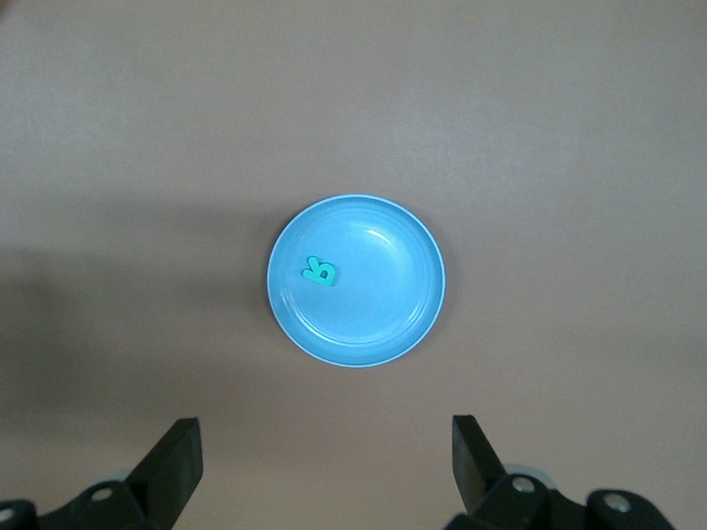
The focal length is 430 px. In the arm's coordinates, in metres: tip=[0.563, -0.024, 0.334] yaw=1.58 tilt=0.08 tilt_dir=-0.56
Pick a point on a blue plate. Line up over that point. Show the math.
Blue plate: pixel (357, 265)
Going straight down, the gripper lands at: (355, 266)
Gap right in the image ≈ 0.002 m
Gap up in the image ≈ 0.001 m
Image right, in the arm's axes = (cos(yaw), sin(yaw)) = (cos(1.58), sin(1.58)) = (-0.009, 1.000)
Image up, in the arm's axes = (-sin(yaw), cos(yaw)) = (-1.000, -0.009)
Move = gap right * image right + gap up * image up = 0.002 * (-0.009, 1.000) + 0.001 * (-1.000, -0.009) = (-0.001, 0.002) m
Goal = tip + move = (0.563, -0.024) + (-0.001, 0.002) = (0.562, -0.022) m
Length of the move = sqrt((-0.001)^2 + 0.002^2) = 0.002 m
Already lined up (within 0.02 m)? 0.002 < 0.02, so yes
